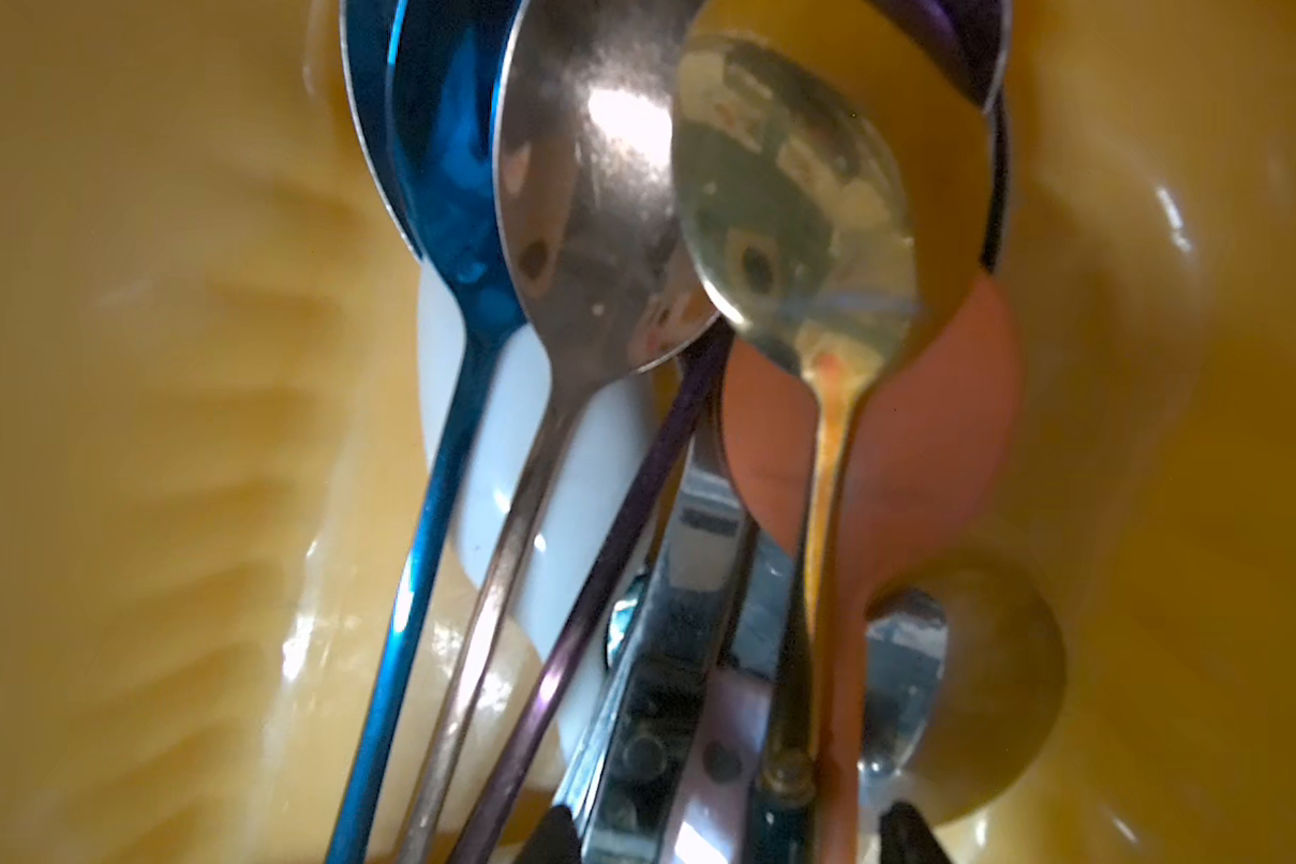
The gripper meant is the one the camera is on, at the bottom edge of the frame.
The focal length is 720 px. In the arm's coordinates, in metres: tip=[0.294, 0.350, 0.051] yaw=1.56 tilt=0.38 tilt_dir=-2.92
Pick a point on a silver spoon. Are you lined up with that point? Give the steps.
Silver spoon: at (374, 14)
Going straight down, the gripper lands at: (725, 794)
Error right in the image ≈ -0.045 m
Error up in the image ≈ 0.100 m
Image right, in the arm's axes = (cos(yaw), sin(yaw)) = (cos(1.56), sin(1.56)) = (0.011, 1.000)
Image up, in the arm's axes = (-sin(yaw), cos(yaw)) = (-1.000, 0.011)
Move = error right × image right + error up × image up = -0.045 × (0.011, 1.000) + 0.100 × (-1.000, 0.011) = (-0.100, -0.044) m
New position = tip + move = (0.294, 0.350) + (-0.100, -0.044) = (0.194, 0.306) m
Distance to move = √((-0.100)² + (-0.044)²) = 0.109 m
Lined up (within 0.02 m)? 0.109 ≥ 0.02, so no
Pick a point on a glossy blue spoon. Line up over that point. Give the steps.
Glossy blue spoon: at (457, 83)
Going straight down, the gripper lands at: (725, 794)
Error right in the image ≈ -0.035 m
Error up in the image ≈ 0.092 m
Image right, in the arm's axes = (cos(yaw), sin(yaw)) = (cos(1.56), sin(1.56)) = (0.011, 1.000)
Image up, in the arm's axes = (-sin(yaw), cos(yaw)) = (-1.000, 0.011)
Move = error right × image right + error up × image up = -0.035 × (0.011, 1.000) + 0.092 × (-1.000, 0.011) = (-0.092, -0.034) m
New position = tip + move = (0.294, 0.350) + (-0.092, -0.034) = (0.202, 0.316) m
Distance to move = √((-0.092)² + (-0.034)²) = 0.098 m
Lined up before the move (within 0.02 m)? 0.098 ≥ 0.02, so no
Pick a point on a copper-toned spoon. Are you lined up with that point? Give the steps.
Copper-toned spoon: at (591, 125)
Going straight down, the gripper lands at: (725, 794)
Error right in the image ≈ -0.018 m
Error up in the image ≈ 0.087 m
Image right, in the arm's axes = (cos(yaw), sin(yaw)) = (cos(1.56), sin(1.56)) = (0.011, 1.000)
Image up, in the arm's axes = (-sin(yaw), cos(yaw)) = (-1.000, 0.011)
Move = error right × image right + error up × image up = -0.018 × (0.011, 1.000) + 0.087 × (-1.000, 0.011) = (-0.087, -0.017) m
New position = tip + move = (0.294, 0.350) + (-0.087, -0.017) = (0.207, 0.333) m
Distance to move = √((-0.087)² + (-0.017)²) = 0.089 m
Lined up (within 0.02 m)? 0.089 ≥ 0.02, so no
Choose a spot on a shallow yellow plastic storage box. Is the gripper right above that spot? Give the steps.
Shallow yellow plastic storage box: at (24, 349)
Going straight down, the gripper lands at: (725, 794)
Error right in the image ≈ -0.073 m
Error up in the image ≈ 0.059 m
Image right, in the arm's axes = (cos(yaw), sin(yaw)) = (cos(1.56), sin(1.56)) = (0.011, 1.000)
Image up, in the arm's axes = (-sin(yaw), cos(yaw)) = (-1.000, 0.011)
Move = error right × image right + error up × image up = -0.073 × (0.011, 1.000) + 0.059 × (-1.000, 0.011) = (-0.060, -0.072) m
New position = tip + move = (0.294, 0.350) + (-0.060, -0.072) = (0.234, 0.278) m
Distance to move = √((-0.060)² + (-0.072)²) = 0.094 m
Lined up (within 0.02 m)? 0.094 ≥ 0.02, so no
